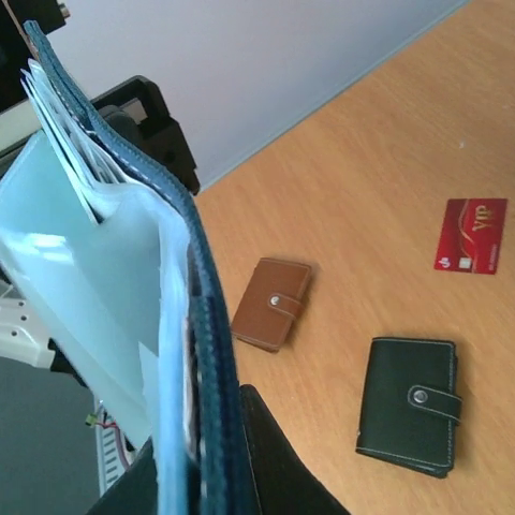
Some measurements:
Considering only the image's vertical axis, the way the red card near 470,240 lies from the card holder near 410,402 is up.
For it to be horizontally centred in the picture, the card holder near 410,402 would have to travel to the left.
